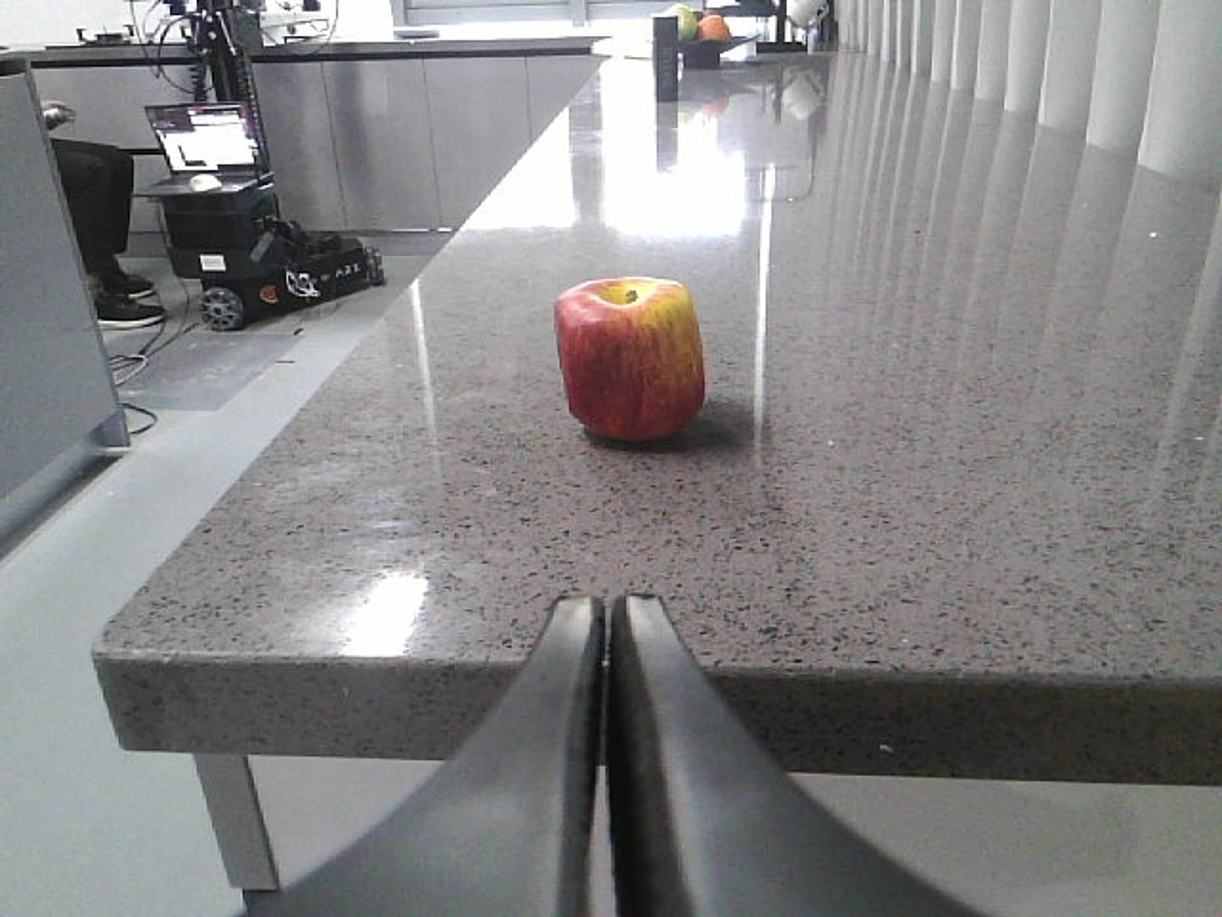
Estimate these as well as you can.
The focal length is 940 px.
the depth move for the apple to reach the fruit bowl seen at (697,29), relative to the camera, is farther
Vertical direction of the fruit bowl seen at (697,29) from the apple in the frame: up
